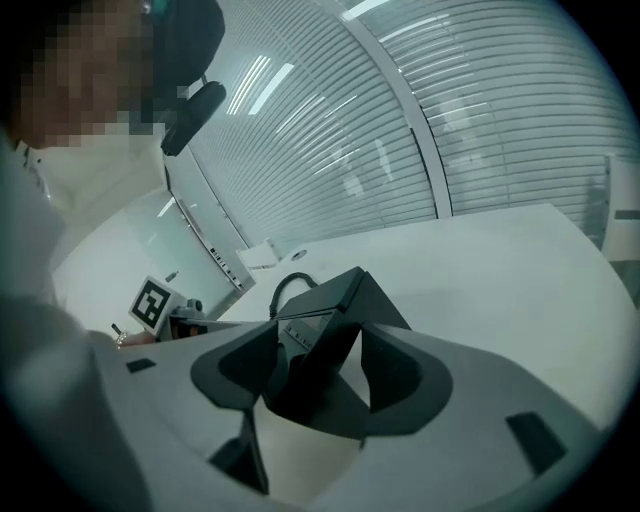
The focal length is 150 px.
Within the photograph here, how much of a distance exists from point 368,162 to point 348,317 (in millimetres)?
394

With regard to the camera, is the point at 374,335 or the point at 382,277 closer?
the point at 374,335

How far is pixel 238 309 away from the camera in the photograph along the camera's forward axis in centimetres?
45.4

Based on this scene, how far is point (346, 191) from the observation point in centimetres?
43.5

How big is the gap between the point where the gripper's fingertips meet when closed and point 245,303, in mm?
448

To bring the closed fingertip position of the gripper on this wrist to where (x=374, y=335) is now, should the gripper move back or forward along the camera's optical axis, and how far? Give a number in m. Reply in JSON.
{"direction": "back", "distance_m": 0.040}

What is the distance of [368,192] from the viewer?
40.0 centimetres

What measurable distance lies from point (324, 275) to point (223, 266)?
2877 millimetres

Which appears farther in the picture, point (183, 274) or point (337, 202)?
point (183, 274)

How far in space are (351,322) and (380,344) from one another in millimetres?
28

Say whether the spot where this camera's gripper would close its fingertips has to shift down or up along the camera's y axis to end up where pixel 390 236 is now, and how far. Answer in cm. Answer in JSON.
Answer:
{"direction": "up", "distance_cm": 9.6}

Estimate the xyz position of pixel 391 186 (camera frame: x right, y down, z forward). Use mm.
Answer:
(186, -174, 355)

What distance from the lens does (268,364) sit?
6.9cm

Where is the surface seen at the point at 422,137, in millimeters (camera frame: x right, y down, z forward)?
(220, -250, 241)

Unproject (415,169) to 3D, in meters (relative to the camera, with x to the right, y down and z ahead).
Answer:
(0.226, -0.199, 0.297)

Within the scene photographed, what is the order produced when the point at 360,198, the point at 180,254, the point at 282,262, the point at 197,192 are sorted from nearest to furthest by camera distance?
the point at 360,198
the point at 282,262
the point at 197,192
the point at 180,254

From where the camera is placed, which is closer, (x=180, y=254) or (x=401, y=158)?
(x=401, y=158)

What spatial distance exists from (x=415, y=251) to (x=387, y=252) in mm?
62

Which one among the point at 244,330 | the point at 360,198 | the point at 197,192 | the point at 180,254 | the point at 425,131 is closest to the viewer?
the point at 244,330

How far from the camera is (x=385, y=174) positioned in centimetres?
34.5

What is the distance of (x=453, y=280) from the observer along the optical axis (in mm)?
191

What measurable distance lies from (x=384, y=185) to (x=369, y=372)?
1.345ft

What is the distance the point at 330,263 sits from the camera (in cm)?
41.3

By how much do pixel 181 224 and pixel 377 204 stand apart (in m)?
3.17

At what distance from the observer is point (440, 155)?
0.24 m

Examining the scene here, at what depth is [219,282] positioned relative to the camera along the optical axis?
8.301 feet

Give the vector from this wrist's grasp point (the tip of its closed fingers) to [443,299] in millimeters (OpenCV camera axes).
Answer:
(186, 15, 72)
